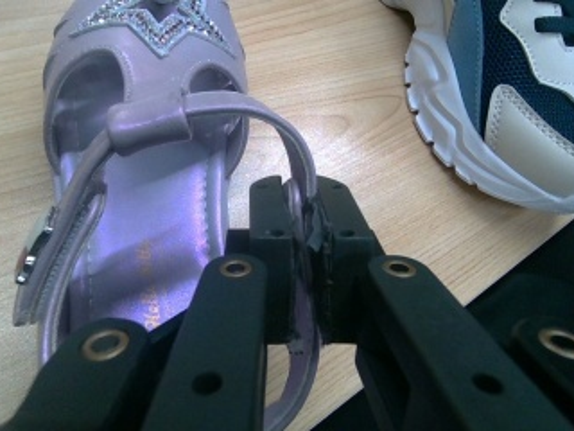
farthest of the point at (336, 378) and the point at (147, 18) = the point at (336, 378)
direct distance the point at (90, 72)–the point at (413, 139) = 15.1 centimeters
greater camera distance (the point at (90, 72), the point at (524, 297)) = the point at (524, 297)
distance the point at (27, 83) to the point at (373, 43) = 17.2 centimeters
